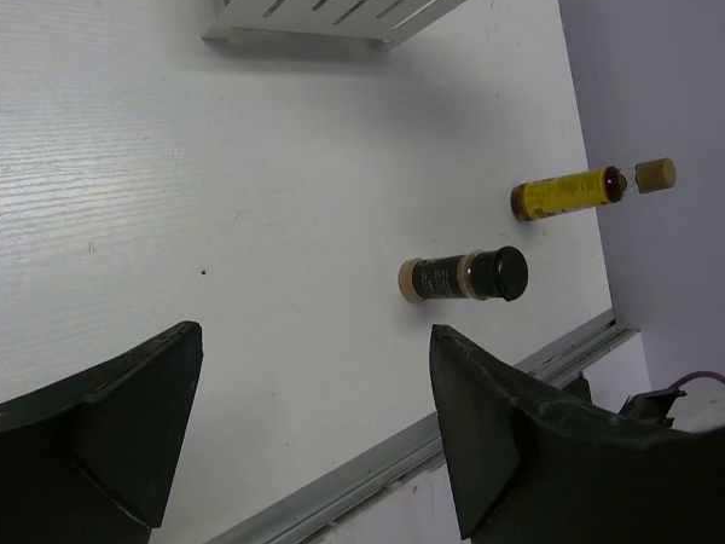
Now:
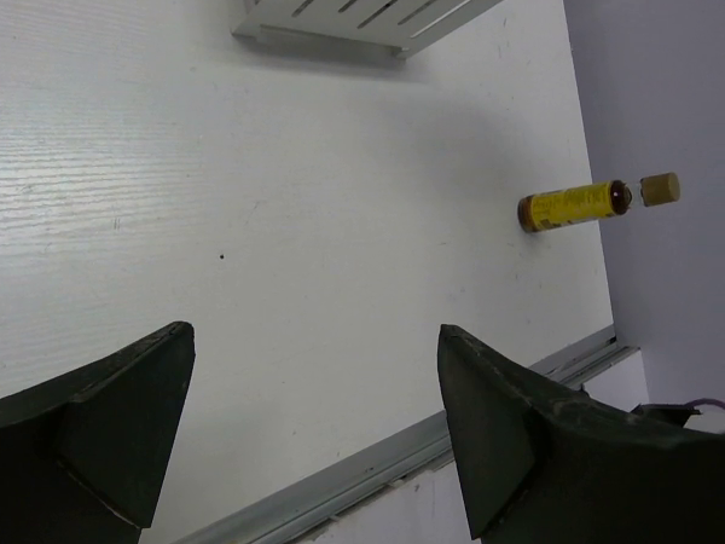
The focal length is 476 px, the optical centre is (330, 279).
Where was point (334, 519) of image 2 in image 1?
[331, 525]
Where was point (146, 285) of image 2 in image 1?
[126, 308]
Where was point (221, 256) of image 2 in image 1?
[203, 272]
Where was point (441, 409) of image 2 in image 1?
[434, 409]
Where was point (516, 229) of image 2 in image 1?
[509, 219]
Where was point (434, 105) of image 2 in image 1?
[420, 97]
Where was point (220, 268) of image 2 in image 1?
[202, 285]
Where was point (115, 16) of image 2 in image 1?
[76, 28]
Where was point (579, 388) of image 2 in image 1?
[577, 377]
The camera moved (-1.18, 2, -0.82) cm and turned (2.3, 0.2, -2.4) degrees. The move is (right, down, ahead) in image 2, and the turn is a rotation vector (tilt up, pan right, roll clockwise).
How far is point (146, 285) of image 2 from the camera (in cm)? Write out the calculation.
Same point in image 1: (126, 308)
Lens distortion: small
Corrected for the turn = (126, 308) rotated by (-2.3, -0.2, 2.4) degrees = (122, 319)
Disparity in y = 319 - 285 = 34 px
Pixels from centre = 319 - 279 = 40 px
Depth = (focal length * move down - pixels from centre * move ahead) / disparity = (476 * 2 - 40 * (-0.82)) / 34 = (952 - (-32.8)) / 34 = 984.8 / 34 = 29.0 cm
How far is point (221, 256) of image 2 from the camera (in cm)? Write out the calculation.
Same point in image 1: (203, 272)
Lens distortion: small
Corrected for the turn = (203, 272) rotated by (-2.3, -0.2, 2.4) degrees = (201, 286)
Disparity in y = 286 - 256 = 30 px
Pixels from centre = 286 - 279 = 7 px
Depth = (focal length * move down - pixels from centre * move ahead) / disparity = (476 * 2 - 7 * (-0.82)) / 30 = (952 - (-5.74)) / 30 = 957.74 / 30 = 31.9 cm
